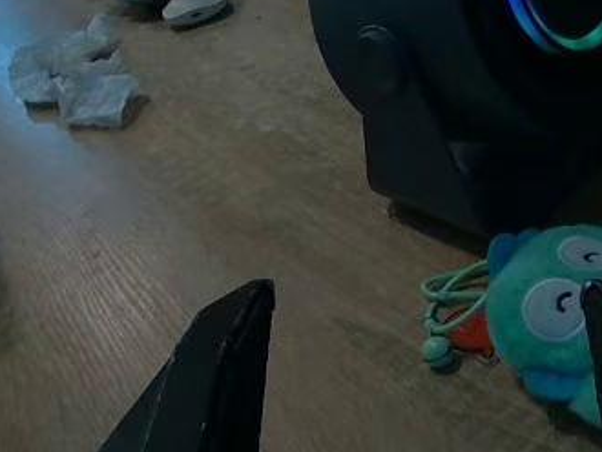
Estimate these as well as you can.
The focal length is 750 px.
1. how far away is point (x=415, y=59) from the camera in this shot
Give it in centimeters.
27.2
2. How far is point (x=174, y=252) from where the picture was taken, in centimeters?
39.2
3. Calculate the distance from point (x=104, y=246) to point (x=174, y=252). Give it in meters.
0.048
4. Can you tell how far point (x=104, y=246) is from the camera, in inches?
16.4
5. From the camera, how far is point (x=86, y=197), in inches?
18.3
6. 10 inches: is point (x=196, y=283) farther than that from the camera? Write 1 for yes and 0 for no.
1
